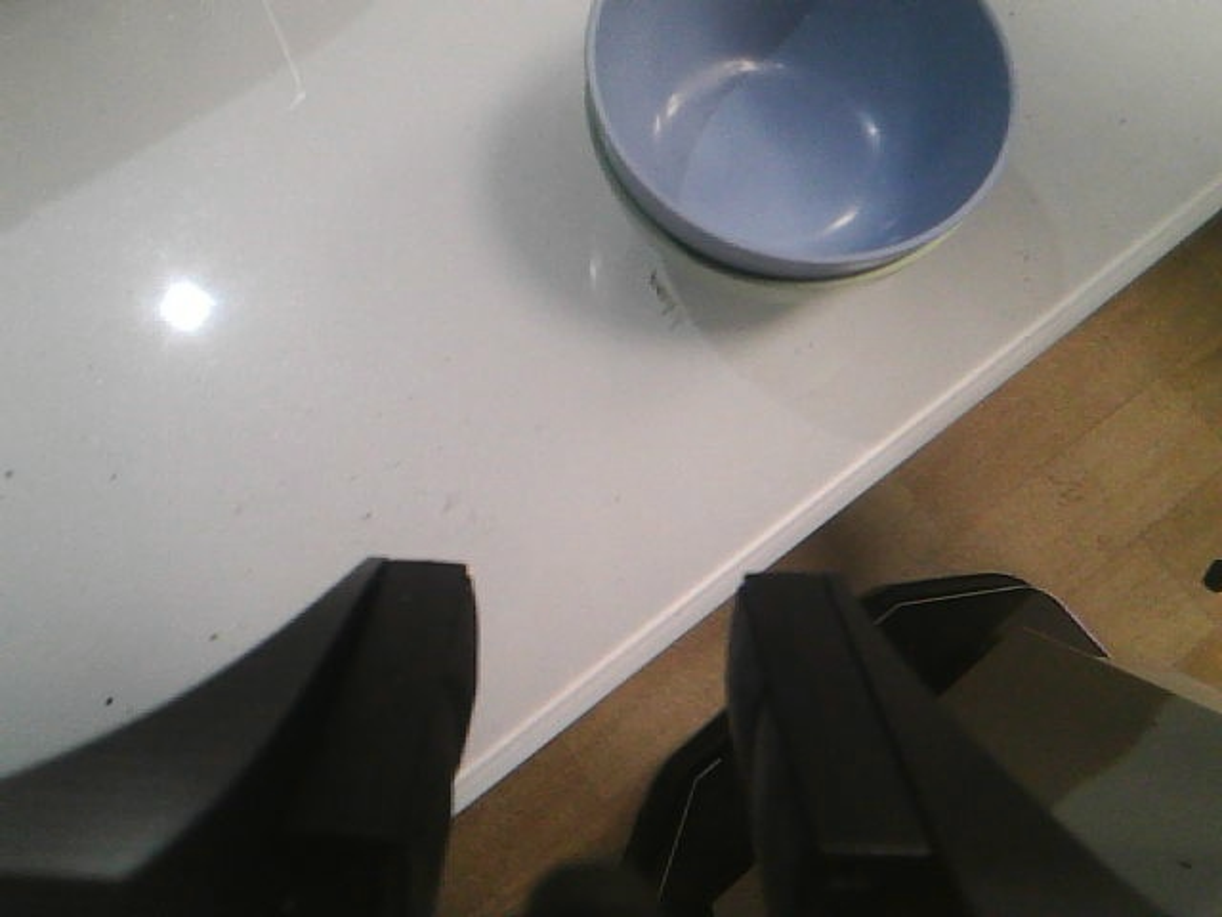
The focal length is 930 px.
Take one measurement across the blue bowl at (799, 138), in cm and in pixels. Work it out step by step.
Physical size ≈ 12.7 cm
Edges: (594, 139), (1007, 139)
Size in the image = 1007 - 594 = 413 px
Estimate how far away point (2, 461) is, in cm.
32.6
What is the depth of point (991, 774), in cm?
7.8
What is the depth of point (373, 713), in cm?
8.8
